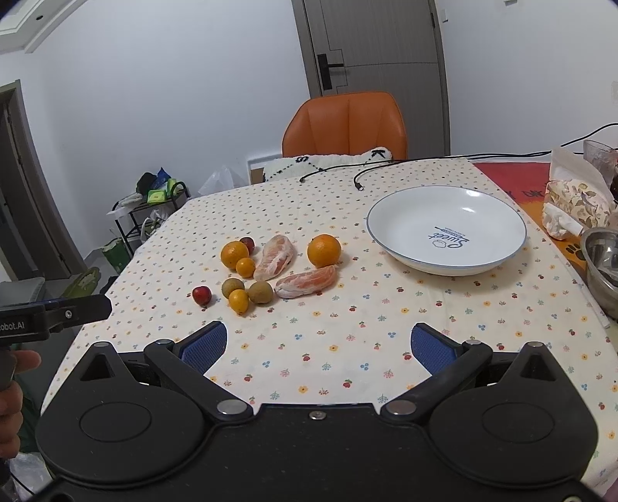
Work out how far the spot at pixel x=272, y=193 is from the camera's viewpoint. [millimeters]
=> 603
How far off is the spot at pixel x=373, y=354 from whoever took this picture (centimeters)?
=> 23.9
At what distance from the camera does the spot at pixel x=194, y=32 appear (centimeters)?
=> 131.1
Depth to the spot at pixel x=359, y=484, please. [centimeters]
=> 3.6
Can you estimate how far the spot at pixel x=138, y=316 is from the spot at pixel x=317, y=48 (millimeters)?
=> 1727
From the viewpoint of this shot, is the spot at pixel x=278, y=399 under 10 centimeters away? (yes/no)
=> no
